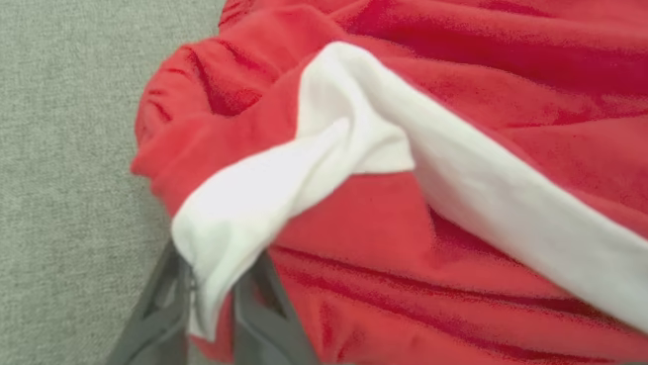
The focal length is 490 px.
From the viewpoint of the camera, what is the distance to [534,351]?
127 millimetres

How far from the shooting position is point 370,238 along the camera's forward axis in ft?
0.348

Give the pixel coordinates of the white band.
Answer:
[267,193]

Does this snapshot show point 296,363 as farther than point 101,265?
No

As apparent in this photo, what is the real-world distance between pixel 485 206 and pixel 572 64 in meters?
0.068

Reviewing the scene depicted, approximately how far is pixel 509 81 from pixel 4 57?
17.1 cm

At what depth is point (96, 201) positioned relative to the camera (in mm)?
130

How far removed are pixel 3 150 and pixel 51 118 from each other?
1.9 cm

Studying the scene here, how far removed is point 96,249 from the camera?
0.122 meters

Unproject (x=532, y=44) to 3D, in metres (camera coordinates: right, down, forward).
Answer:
(0.059, -0.040, 0.158)

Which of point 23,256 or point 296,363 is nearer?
point 296,363

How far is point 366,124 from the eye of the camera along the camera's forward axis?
0.102 meters

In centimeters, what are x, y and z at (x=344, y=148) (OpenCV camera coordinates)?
(0.4, -0.7, 10.2)

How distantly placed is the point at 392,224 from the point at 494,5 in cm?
10.3

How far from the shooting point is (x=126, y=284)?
0.118 m

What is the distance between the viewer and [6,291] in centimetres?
11.0

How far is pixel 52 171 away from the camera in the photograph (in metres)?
0.133

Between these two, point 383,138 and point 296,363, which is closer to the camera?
point 296,363
